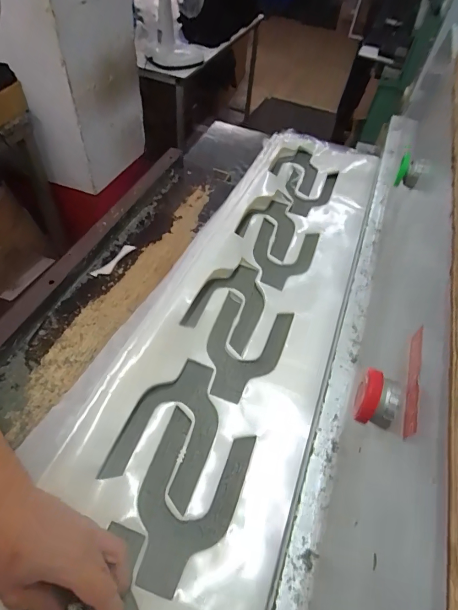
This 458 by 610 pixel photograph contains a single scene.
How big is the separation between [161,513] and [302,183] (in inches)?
26.74

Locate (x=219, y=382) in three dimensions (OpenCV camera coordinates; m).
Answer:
(-0.013, 0.101, 0.478)

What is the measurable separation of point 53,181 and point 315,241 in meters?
1.599

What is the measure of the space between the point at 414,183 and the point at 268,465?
1.236 ft

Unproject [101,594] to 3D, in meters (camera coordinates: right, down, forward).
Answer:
(-0.104, 0.236, 0.299)

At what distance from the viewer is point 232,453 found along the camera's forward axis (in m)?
0.425

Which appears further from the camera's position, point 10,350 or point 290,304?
point 290,304

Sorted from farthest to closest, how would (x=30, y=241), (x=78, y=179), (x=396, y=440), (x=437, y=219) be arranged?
1. (x=30, y=241)
2. (x=78, y=179)
3. (x=437, y=219)
4. (x=396, y=440)

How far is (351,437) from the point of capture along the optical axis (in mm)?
350

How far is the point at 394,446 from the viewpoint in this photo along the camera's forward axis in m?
0.333

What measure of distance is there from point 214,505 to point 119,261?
39.5 centimetres

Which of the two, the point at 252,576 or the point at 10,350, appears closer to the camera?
the point at 252,576

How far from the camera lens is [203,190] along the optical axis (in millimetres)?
757

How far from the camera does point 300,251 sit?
0.648 metres

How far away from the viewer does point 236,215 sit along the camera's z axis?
0.661 metres

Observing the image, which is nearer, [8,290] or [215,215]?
[215,215]

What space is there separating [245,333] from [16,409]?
0.305 meters

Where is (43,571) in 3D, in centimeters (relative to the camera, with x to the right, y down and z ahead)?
(-14.7, 21.1, 29.0)

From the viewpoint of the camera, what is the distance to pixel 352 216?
72.6cm

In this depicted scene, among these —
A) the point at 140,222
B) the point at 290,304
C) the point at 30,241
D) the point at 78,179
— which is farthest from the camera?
the point at 30,241

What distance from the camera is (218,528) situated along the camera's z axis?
37.8cm

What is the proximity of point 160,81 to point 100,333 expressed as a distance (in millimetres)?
1982

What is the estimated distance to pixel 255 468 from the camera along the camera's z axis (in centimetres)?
41.6
